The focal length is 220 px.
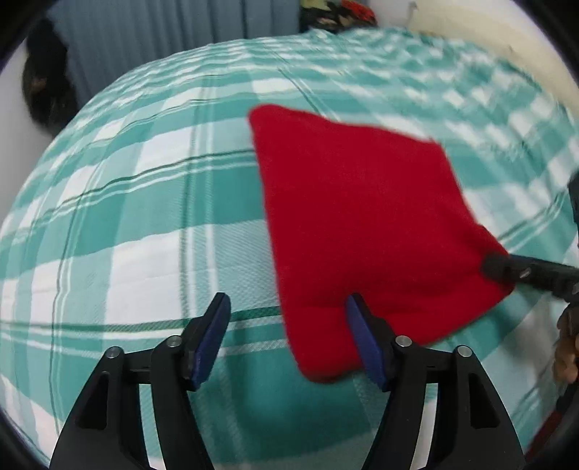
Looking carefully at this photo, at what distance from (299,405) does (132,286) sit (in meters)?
0.15

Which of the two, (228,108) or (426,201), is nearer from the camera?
(426,201)

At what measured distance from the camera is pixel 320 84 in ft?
1.23

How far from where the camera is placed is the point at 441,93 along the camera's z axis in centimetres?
41.9

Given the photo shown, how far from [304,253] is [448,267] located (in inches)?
4.29

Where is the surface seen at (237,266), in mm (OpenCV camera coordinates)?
(-34, 20, 154)

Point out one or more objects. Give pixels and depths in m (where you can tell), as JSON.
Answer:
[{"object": "cream headboard", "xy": [488, 39]}, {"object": "folded red garment", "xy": [366, 231], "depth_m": 0.144}]

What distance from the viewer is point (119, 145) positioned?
0.872 ft

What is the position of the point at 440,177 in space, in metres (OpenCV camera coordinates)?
(0.151, -0.060, 0.175)

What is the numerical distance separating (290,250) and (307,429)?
0.369 ft

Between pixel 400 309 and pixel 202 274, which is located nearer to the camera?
pixel 400 309

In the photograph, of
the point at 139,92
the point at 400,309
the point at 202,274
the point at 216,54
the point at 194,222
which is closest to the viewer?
the point at 400,309

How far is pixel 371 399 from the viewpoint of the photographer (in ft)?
0.34

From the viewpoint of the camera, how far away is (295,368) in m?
0.12

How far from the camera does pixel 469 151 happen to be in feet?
0.89

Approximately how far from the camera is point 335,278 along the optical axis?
0.13 meters

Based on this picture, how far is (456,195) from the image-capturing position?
166 millimetres

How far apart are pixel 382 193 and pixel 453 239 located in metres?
0.07
